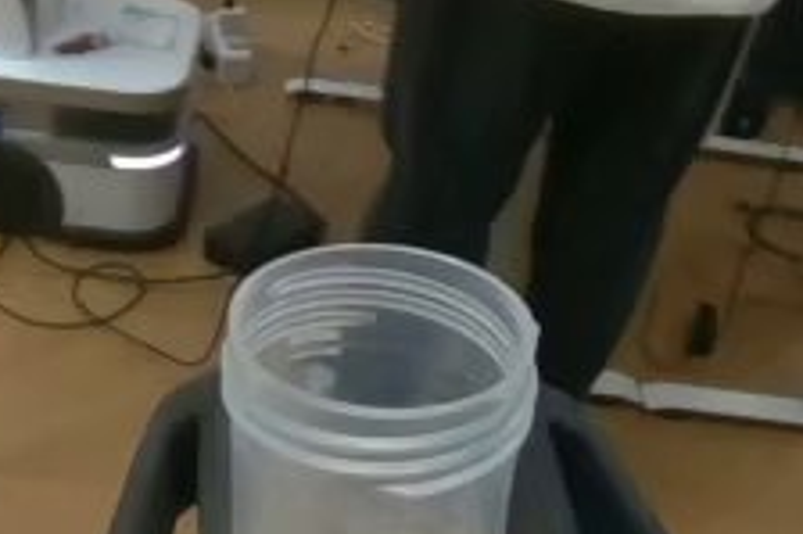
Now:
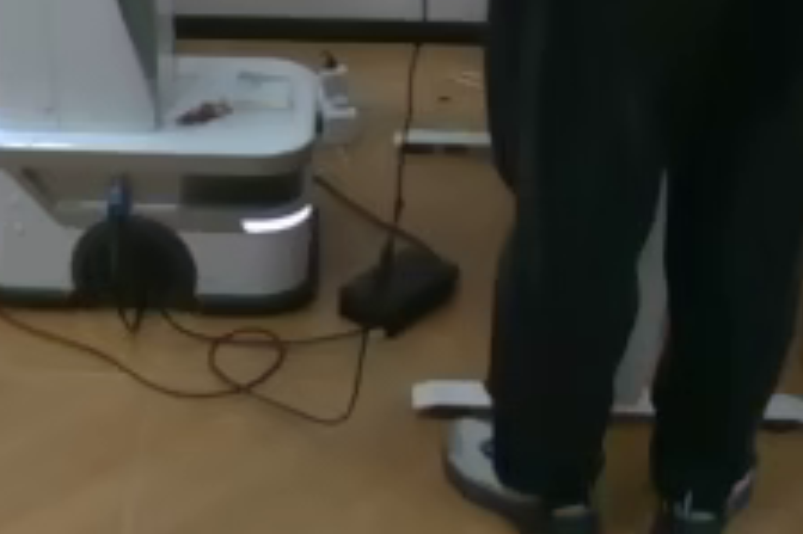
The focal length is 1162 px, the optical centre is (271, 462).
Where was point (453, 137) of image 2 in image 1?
[345, 89]
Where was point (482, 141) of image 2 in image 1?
[373, 96]
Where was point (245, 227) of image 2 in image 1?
[113, 163]
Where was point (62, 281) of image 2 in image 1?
out of view
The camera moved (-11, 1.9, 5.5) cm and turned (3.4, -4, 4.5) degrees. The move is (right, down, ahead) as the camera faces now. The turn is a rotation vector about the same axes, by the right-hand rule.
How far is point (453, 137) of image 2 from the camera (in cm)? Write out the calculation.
Match in image 1: (345, 89)
Lens distortion: small
Corrected for the turn = (345, 89) rotated by (-3.4, 4, -4.5) degrees = (398, 154)
Parallax in x = 398 - 453 = -55 px
Pixels from centre = 398 - 271 = 127 px
Depth = (focal length · move right - pixels from centre · move ahead) / parallax = (1162 · (-11) - 127 · 5.5) / (-55) = (-12782 - 698.5) / (-55) = -13480.5 / (-55) = 245.1 cm
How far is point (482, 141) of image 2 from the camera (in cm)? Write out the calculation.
Match in image 1: (373, 96)
Lens distortion: small
Corrected for the turn = (373, 96) rotated by (-3.4, 4, -4.5) degrees = (427, 158)
Parallax in x = 427 - 482 = -55 px
Pixels from centre = 427 - 271 = 156 px
Depth = (focal length · move right - pixels from centre · move ahead) / parallax = (1162 · (-11) - 156 · 5.5) / (-55) = (-12782 - 858) / (-55) = -13640 / (-55) = 248.0 cm
